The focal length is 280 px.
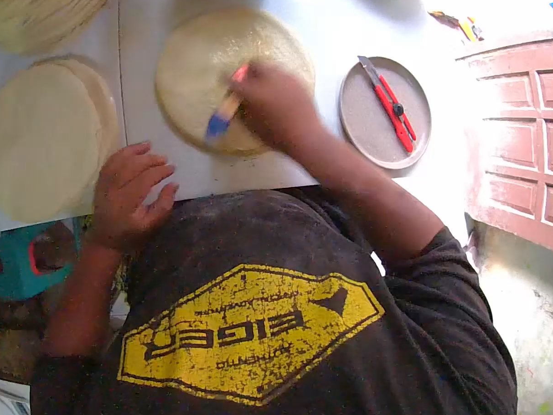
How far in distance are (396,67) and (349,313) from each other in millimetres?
428

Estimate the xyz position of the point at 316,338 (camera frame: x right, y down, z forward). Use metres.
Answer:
(0.034, 0.099, 0.199)

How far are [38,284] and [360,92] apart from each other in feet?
1.86

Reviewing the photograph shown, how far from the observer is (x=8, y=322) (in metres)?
0.26

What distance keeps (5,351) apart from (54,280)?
0.23 meters

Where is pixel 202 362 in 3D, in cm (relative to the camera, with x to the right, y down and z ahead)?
(-5.4, 11.9, 18.7)

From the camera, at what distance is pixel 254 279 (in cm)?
24.9

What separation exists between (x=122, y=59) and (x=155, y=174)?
0.22m

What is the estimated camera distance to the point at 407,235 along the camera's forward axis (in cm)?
29.6

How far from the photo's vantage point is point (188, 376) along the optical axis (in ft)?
0.56

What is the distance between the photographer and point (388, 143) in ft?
1.45

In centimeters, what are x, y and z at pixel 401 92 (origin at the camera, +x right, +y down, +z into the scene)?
(22.5, -20.2, 43.0)

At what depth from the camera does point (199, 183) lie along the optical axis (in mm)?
395

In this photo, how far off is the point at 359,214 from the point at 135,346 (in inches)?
10.68

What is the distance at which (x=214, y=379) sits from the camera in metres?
0.18

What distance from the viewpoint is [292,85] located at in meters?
0.30

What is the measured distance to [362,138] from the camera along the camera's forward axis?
42.8cm
